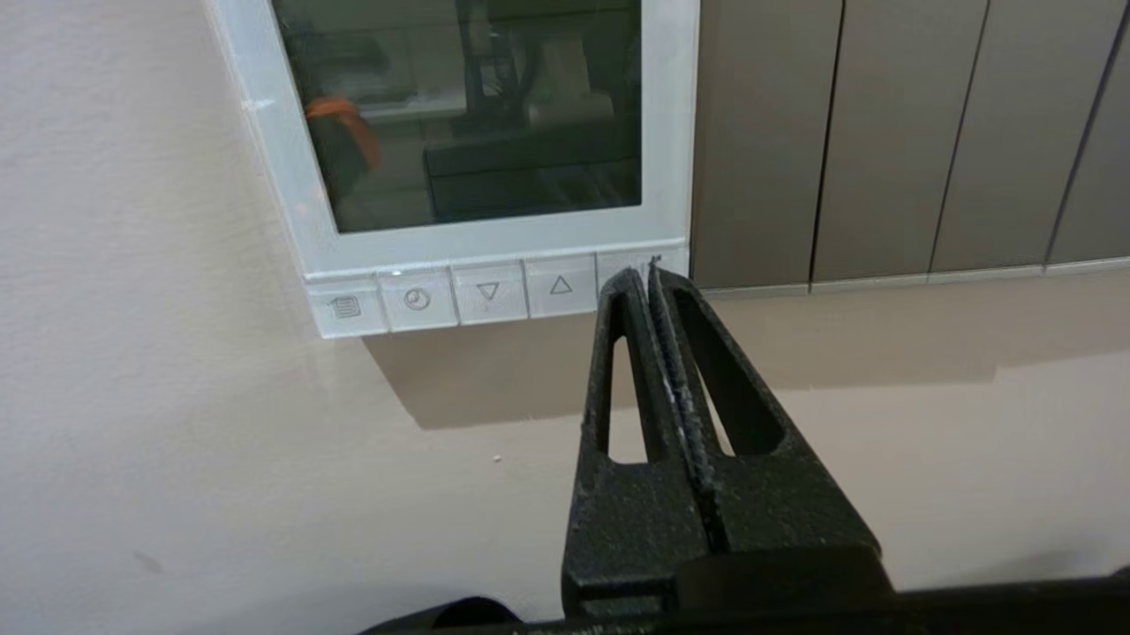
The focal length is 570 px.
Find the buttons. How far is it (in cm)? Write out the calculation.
Pixel: (495, 294)
Edge pixels: (455, 297), (525, 289)
Span in the image = √((525 − 455)² + (297 − 289)²) = 70 px
True span ≈ 1.5 cm
Depth = focal length × true span ÷ span in the image = 570 × 1.5 ÷ 70 = 12.2 cm
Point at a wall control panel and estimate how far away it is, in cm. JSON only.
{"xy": [308, 193], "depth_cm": 11.0}
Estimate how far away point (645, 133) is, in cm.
10.9
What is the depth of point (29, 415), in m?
0.152
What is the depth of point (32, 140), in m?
0.118
